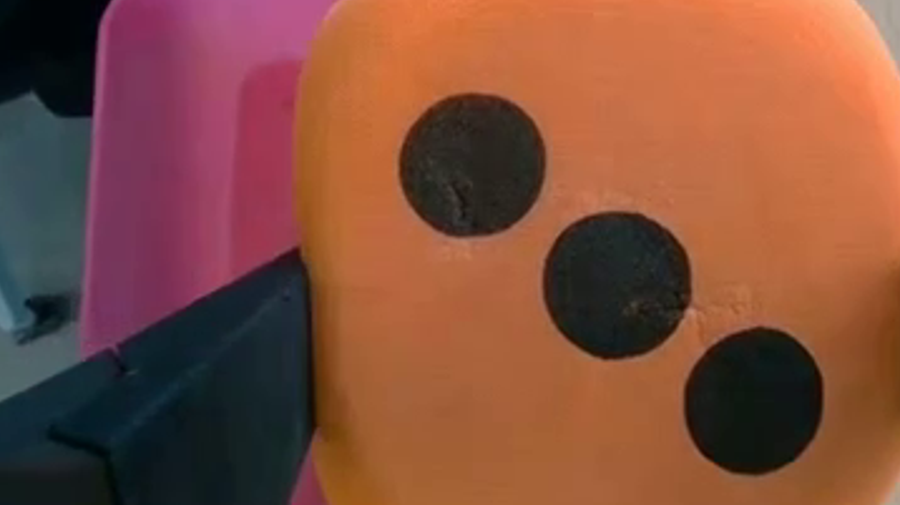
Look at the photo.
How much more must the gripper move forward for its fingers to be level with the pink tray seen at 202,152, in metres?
Roughly 0.134 m
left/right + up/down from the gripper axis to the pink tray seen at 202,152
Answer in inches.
Left 4.6 in, down 1.3 in
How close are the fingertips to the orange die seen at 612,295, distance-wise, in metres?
Roughly 0.018 m
